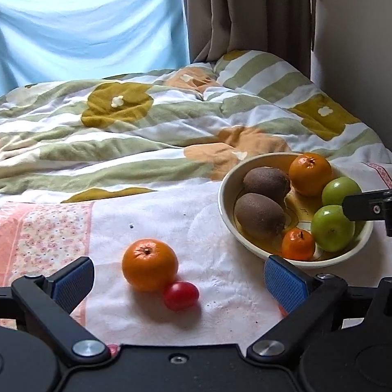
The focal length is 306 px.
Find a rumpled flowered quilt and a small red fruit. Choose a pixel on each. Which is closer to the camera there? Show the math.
Rumpled flowered quilt: pixel (102, 124), depth ≈ 92.2 cm
Small red fruit: pixel (181, 295), depth ≈ 28.0 cm
Comparison: 28.0 < 92.2
Answer: small red fruit
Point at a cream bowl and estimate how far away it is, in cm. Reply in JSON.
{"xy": [226, 194], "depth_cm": 37.5}
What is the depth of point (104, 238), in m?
0.37
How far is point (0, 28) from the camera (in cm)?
116.5
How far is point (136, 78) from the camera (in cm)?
120.9
